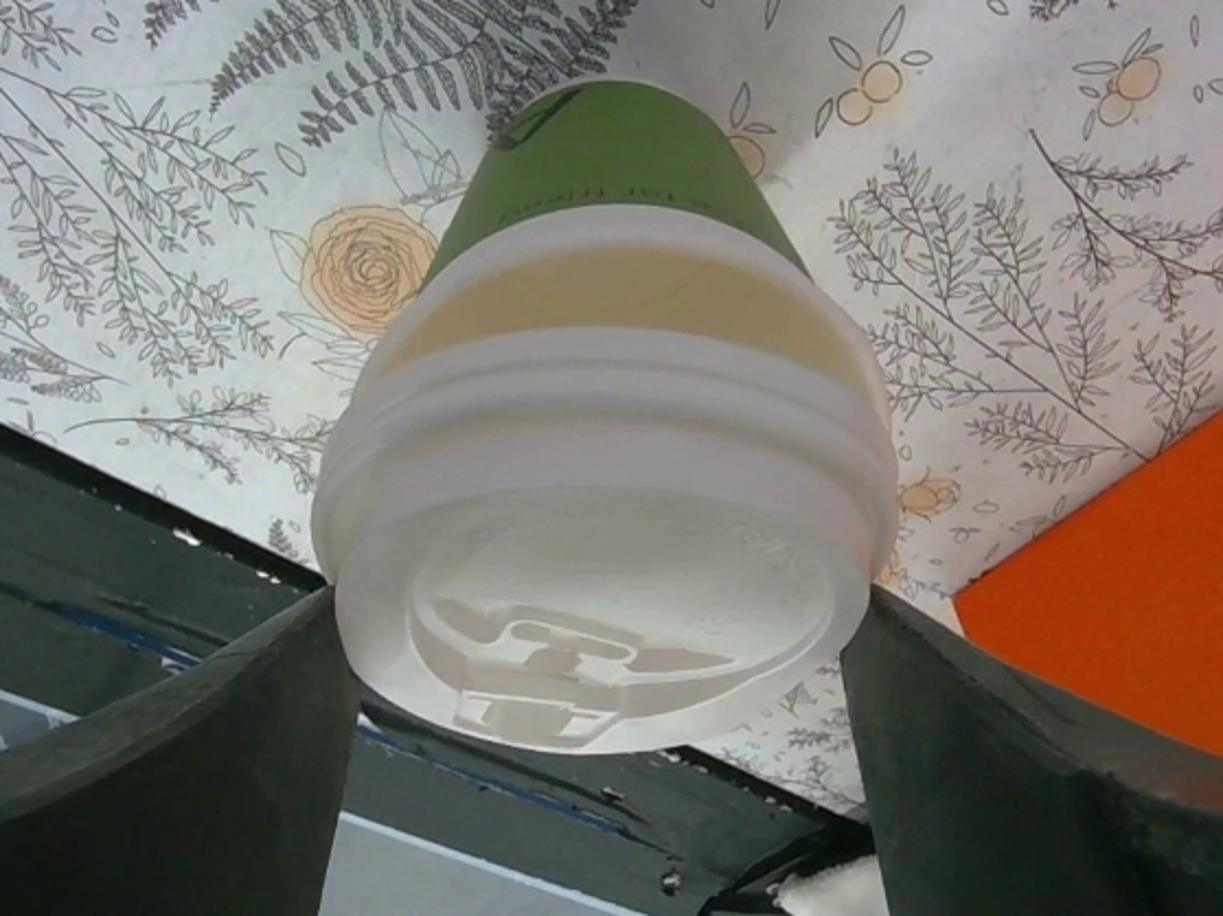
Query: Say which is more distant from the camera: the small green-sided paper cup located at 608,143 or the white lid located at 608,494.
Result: The small green-sided paper cup
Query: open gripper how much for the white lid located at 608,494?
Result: Around 8.1 centimetres
